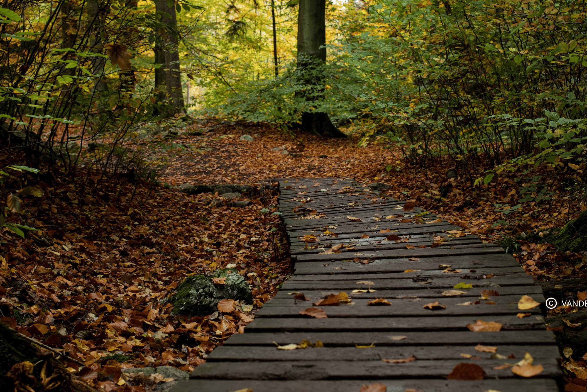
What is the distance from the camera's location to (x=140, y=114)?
6.84 m

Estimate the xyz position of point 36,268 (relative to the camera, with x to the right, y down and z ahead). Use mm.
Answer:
(-2384, 671, 4150)

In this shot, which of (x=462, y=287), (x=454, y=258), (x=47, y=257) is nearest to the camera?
(x=462, y=287)

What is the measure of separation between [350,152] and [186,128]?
6.03 meters

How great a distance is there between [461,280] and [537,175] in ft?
11.7

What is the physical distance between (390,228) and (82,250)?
3554 mm

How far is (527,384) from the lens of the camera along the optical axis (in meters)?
1.87

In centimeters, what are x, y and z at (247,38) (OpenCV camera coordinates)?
(-191, -656, 1814)

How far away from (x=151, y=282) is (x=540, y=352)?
3945 mm

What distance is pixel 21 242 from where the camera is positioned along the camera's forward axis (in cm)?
455

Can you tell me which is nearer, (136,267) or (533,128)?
(533,128)

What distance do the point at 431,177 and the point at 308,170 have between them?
4.45 metres

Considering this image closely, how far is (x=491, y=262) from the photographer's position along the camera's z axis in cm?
353

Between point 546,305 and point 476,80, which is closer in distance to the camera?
point 546,305

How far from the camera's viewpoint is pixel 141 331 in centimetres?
371

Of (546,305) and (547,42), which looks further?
(547,42)

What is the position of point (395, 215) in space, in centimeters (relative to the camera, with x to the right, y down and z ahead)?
(130, 25, 558)

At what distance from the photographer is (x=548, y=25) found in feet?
16.2

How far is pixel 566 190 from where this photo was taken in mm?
5520

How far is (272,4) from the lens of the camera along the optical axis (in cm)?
1769

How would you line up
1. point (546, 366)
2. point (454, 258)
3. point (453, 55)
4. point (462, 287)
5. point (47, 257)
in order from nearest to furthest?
point (546, 366) → point (462, 287) → point (454, 258) → point (47, 257) → point (453, 55)

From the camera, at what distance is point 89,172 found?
7.04 m

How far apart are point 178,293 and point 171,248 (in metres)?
1.84
